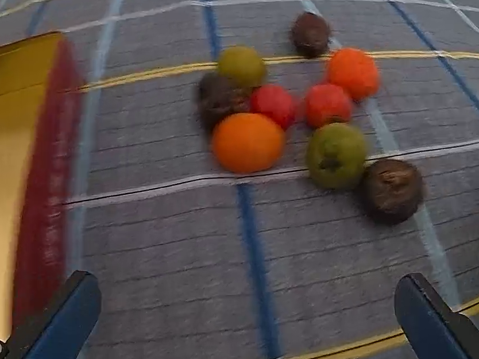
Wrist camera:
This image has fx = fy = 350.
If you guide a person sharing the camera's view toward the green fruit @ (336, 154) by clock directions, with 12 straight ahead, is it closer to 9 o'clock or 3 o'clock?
3 o'clock
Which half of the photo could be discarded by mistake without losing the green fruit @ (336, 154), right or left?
Left
